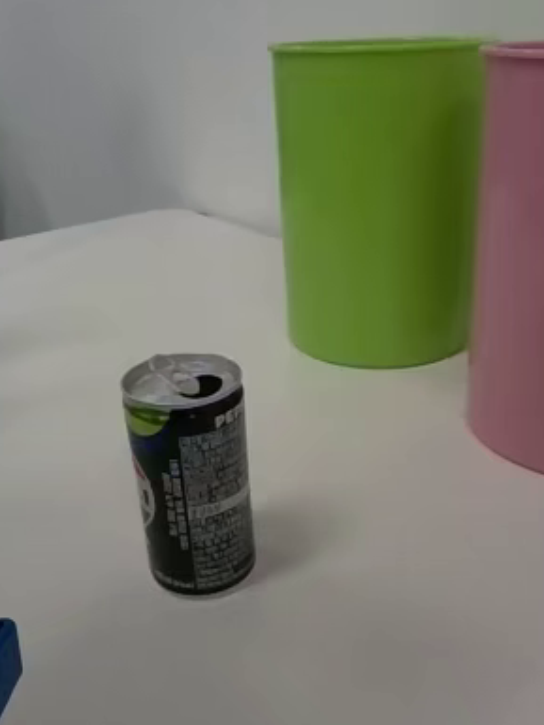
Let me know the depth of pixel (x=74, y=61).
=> 1.199 meters.
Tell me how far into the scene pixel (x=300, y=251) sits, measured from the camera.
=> 0.568 meters.
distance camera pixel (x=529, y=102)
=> 0.364 meters.
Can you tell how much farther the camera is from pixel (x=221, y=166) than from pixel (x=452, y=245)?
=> 0.427 meters.
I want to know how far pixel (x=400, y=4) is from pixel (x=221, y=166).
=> 0.355 meters.
